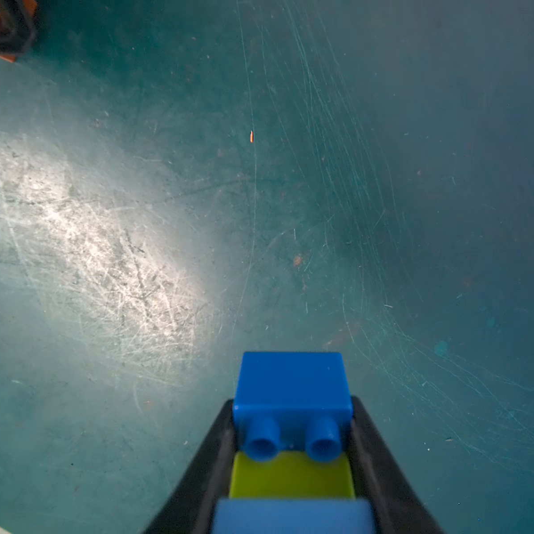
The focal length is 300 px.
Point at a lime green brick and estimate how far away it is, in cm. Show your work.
Position in the image: (287, 477)
Edges: (232, 474), (351, 475)
Size in pixels = √((351 - 232)² + (475 - 474)²) = 119 px
Physical size ≈ 3.2 cm
Depth = focal length · physical size / size in pixels = 300 · 3.2 / 119 = 8.1 cm
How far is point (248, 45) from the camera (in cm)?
17.0
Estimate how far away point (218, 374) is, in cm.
21.9
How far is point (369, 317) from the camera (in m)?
0.228
